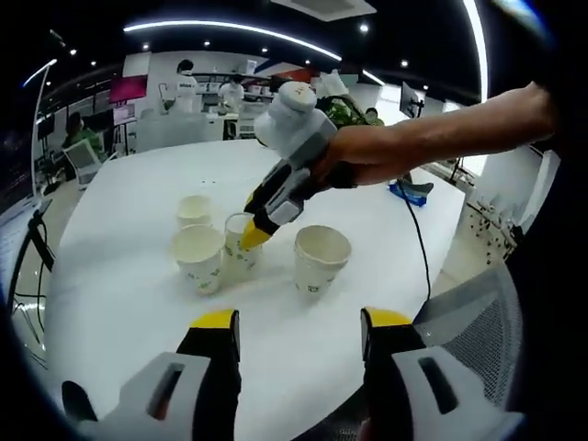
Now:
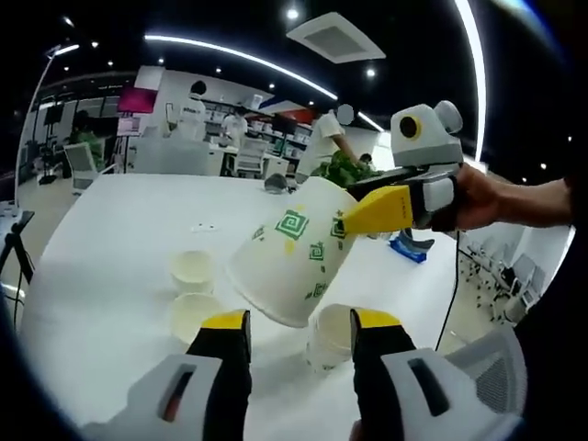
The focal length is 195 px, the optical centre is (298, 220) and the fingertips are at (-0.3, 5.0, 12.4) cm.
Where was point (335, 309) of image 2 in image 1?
[321, 230]
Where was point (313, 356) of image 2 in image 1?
[300, 278]
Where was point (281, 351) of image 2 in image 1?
[272, 278]
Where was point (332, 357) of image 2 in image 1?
[316, 274]
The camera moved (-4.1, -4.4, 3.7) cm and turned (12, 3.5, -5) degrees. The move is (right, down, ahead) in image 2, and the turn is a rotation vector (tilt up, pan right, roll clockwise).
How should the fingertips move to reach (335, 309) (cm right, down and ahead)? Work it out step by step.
Match in image 1: (321, 230)
Lens distortion: too large to triangulate
Estimated depth ≈ 23.0 cm
Right of the camera ≈ 4.8 cm
Down from the camera ≈ 11.4 cm
From the fingertips = (right, down, depth) − fingertips = (4.8, 11.4, 23.0) − (-0.3, 5.0, 12.4) = (5.1, 6.4, 10.6) cm
Is that point where the fingertips would close? no
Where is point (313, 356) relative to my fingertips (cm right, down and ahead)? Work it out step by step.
Match in image 1: (300, 278)
Lens distortion: too large to triangulate
Estimated depth ≈ 20.1 cm
Right of the camera ≈ 1.9 cm
Down from the camera ≈ 17.0 cm
From the fingertips = (right, down, depth) − fingertips = (1.9, 17.0, 20.1) − (-0.3, 5.0, 12.4) = (2.2, 12.0, 7.7) cm
Is that point where the fingertips would close? no
